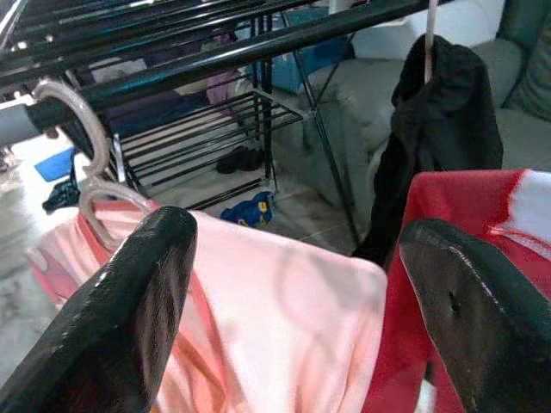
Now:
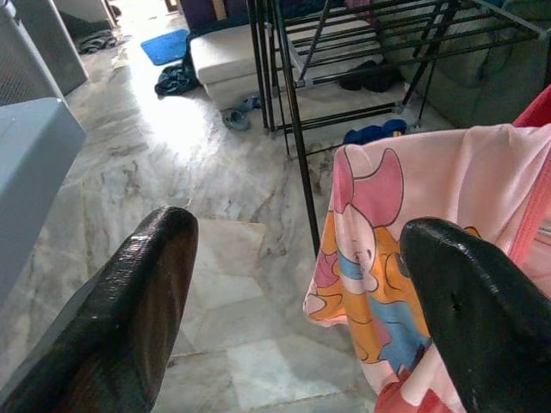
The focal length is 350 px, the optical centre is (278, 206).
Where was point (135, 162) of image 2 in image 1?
[17, 282]
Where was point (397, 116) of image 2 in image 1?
[265, 188]
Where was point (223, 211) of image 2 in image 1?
hidden
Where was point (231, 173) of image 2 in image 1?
hidden
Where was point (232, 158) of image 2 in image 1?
hidden
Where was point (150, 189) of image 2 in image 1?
[30, 308]
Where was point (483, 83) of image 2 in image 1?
[309, 151]
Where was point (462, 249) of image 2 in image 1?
on the gripper
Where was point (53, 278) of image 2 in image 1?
out of view
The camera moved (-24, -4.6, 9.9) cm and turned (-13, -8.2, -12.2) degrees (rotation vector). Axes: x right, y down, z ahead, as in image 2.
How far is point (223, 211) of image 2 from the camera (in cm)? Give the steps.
In image 1: hidden, so can't triangulate
Depth by eye ≈ 112.4 cm
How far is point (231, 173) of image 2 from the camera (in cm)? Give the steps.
In image 1: hidden, so can't triangulate
Depth by eye ≈ 124.0 cm
